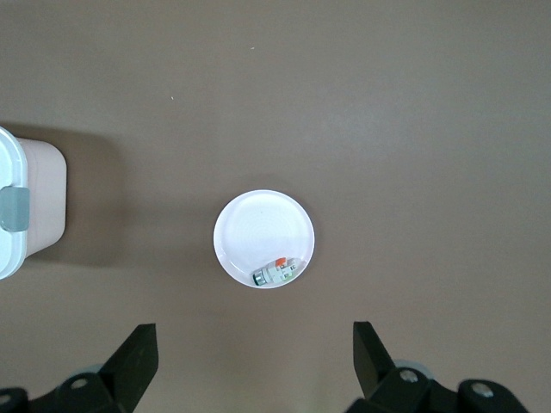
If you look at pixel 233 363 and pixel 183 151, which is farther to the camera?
pixel 233 363

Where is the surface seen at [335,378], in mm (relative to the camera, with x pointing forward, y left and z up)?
(658, -115, -339)

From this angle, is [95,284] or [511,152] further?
[95,284]

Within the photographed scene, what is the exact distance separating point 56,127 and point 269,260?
18.30 inches

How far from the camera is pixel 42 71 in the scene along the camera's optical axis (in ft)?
1.962

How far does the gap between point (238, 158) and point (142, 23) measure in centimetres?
28.9

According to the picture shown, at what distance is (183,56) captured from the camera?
0.585 metres

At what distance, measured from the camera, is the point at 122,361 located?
0.117 meters

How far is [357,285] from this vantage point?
0.630 meters

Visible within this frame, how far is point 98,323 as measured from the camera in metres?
0.662

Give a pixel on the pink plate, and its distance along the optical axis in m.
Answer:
[263,225], 0.619 m

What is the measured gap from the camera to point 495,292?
0.621 m

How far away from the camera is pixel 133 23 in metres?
0.580

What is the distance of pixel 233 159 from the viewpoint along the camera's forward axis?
1.991ft

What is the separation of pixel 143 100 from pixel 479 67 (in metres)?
0.593

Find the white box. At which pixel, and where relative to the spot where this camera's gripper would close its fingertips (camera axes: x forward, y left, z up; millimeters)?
[39, 194], offset (366, 372, 81)

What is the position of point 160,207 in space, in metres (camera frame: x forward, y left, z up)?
(0.625, 0.219, 0.000)

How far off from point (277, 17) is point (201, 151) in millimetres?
267

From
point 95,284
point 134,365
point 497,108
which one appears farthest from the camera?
point 95,284
